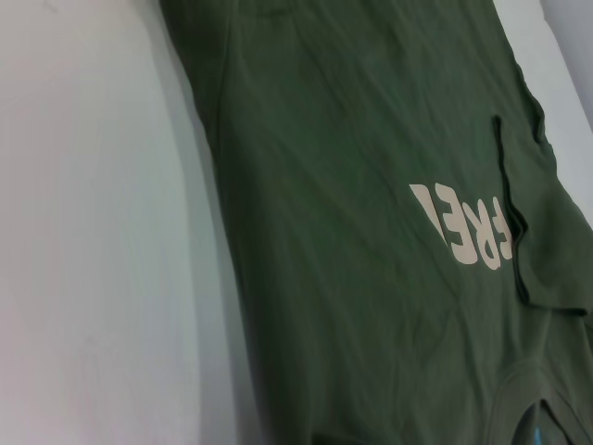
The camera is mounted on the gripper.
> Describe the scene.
A dark green garment with pale printed letters lies on a smooth, whitish surface. Part of the fabric is folded over at the right, and the cloth has some soft wrinkles.
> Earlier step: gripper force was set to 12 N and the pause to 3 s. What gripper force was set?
The gripper force was set to 12 N.
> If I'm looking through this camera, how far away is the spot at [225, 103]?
About 0.218 metres.
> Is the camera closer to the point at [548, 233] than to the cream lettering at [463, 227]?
No.
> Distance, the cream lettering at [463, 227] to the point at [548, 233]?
About 0.129 metres.
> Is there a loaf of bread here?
No, there is no bread in view.
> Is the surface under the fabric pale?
Yes, it's pale.
